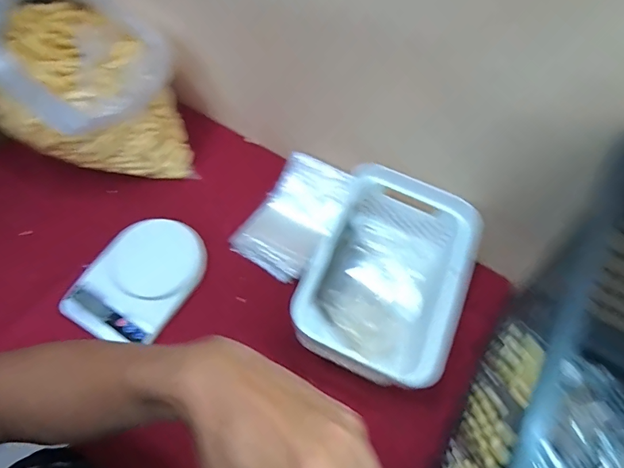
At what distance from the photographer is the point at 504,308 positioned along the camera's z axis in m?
0.555

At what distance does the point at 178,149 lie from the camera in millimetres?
641

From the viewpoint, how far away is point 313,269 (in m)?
0.530

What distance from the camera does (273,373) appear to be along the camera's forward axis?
0.780 ft

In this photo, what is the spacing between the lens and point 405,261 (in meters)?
0.611

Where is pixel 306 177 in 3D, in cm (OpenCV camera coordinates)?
(-0.8, -8.5, 62.2)

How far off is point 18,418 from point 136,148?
408mm

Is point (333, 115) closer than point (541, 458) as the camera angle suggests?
No

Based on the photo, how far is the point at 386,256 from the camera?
24.04 inches

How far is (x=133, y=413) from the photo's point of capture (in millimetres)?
260

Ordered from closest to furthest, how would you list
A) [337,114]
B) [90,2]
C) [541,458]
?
[541,458] → [90,2] → [337,114]

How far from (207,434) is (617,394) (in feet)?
1.843

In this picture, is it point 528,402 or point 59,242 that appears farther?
point 59,242

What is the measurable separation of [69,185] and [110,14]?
26.6 centimetres

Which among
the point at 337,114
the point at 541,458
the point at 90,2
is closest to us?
the point at 541,458

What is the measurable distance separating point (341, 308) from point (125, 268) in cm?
30.2

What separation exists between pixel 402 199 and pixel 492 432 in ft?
1.052

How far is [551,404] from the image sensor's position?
52.2 cm

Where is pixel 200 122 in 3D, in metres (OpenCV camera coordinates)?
(-0.180, -0.180, 0.660)

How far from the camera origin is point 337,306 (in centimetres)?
56.8

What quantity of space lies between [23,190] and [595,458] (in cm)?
82.1

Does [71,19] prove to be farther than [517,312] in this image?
Yes

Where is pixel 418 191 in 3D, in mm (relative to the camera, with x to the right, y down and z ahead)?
(144, -58, 567)
